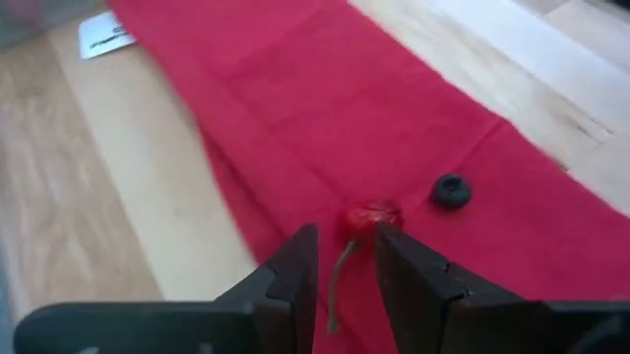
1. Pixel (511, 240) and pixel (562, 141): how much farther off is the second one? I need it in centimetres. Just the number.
2.9
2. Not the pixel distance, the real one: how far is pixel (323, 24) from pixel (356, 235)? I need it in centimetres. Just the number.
12.9
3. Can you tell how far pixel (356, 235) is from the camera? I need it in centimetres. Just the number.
12.2
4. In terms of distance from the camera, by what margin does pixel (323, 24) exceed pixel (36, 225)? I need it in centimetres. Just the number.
4.5
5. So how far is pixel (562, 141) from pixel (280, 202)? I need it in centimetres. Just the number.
14.3
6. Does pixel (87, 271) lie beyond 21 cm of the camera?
no
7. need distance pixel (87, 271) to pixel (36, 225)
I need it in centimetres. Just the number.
3.6
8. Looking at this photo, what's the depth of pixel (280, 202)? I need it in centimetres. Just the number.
13.4
